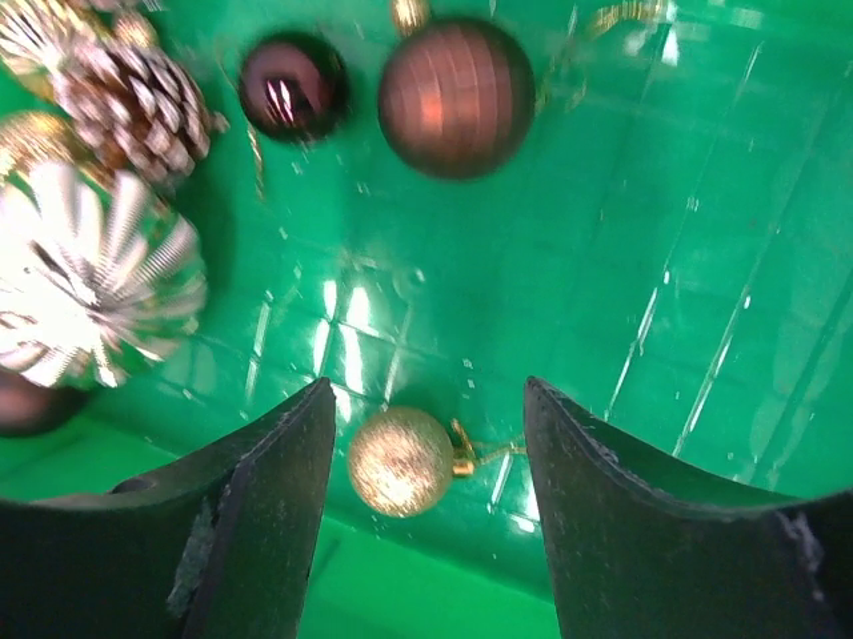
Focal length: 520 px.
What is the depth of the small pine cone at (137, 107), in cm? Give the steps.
True size: about 4.0 cm
Endpoints: (94, 151), (179, 66)
Size in the image = sqrt((179 - 94)^2 + (151 - 66)^2) = 120 px
Depth = focal length * true size / size in the image = 520 * 4.0 / 120 = 17.3 cm
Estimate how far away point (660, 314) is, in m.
0.179
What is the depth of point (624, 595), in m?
0.071
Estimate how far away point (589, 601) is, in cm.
8.6
